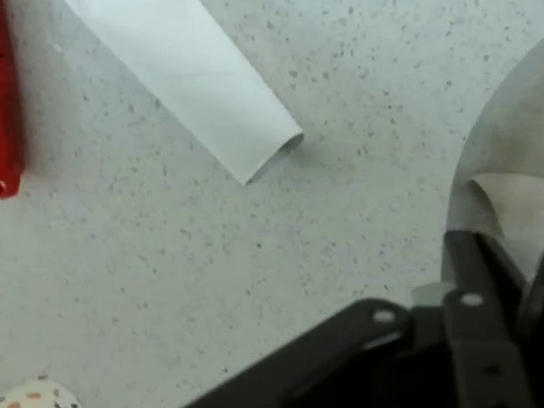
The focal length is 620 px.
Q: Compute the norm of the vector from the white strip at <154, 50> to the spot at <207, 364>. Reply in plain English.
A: Best guess: 208 mm.
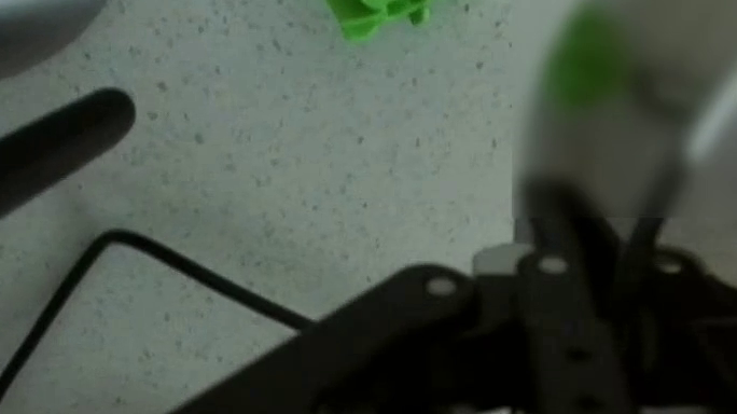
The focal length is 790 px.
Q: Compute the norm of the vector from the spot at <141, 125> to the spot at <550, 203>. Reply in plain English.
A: Best guess: 253 mm.
